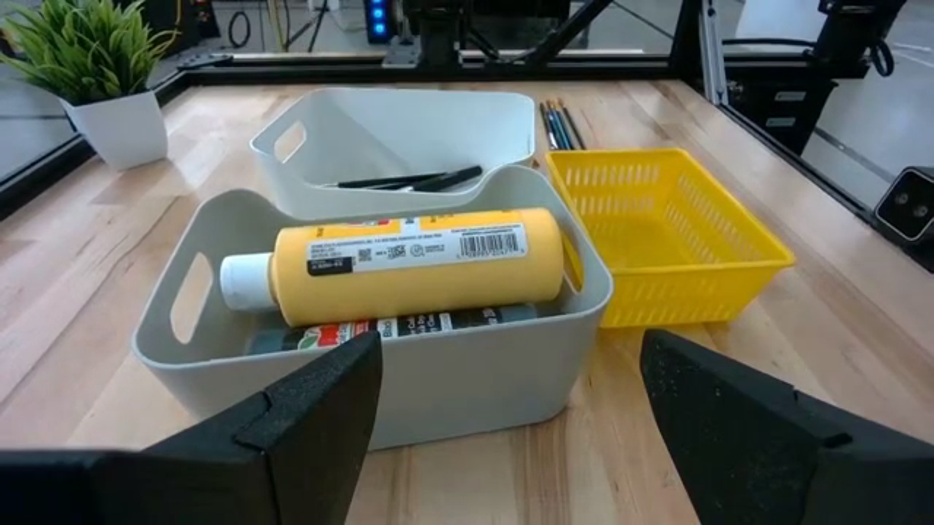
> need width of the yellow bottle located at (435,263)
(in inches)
1.8 inches
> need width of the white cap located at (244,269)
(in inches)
0.9 inches
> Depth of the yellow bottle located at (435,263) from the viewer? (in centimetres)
22.3 centimetres
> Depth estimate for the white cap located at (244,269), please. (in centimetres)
22.6 centimetres
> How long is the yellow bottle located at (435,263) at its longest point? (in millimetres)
166 millimetres
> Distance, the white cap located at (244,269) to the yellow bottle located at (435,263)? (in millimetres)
92 millimetres
